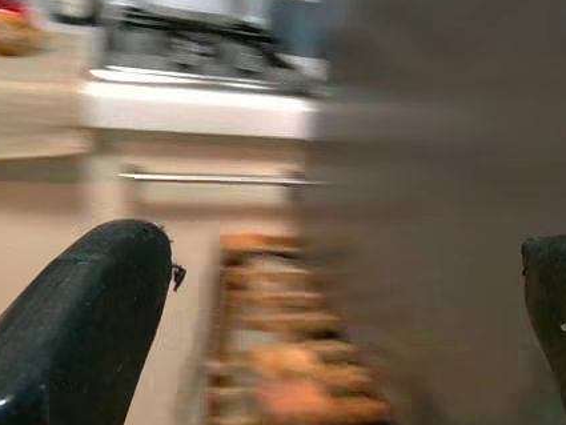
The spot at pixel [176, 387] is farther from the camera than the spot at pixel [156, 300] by 66.0 cm.
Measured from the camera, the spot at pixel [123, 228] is 8.9 cm away.
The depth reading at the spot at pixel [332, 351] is 47.2 cm.
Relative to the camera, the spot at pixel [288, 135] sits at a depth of 60.8 cm.
